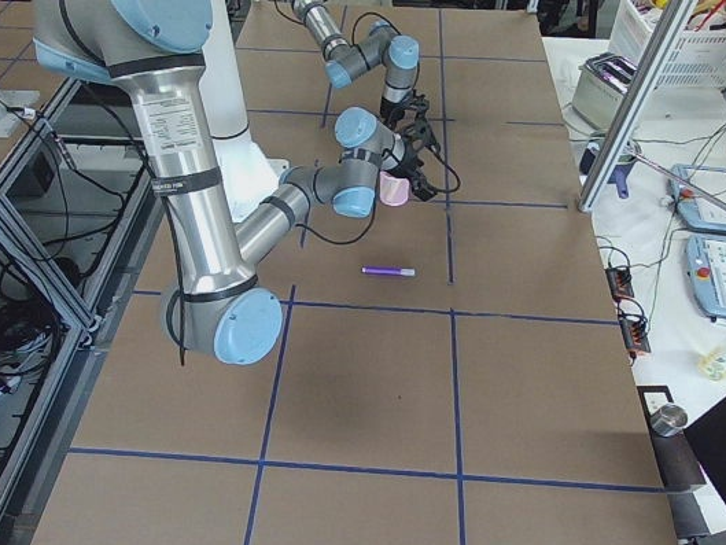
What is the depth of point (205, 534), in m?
0.95
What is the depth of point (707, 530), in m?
1.03
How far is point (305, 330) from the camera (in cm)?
121.6
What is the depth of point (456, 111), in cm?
173.1
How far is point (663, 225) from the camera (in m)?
1.56
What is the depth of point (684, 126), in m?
1.87
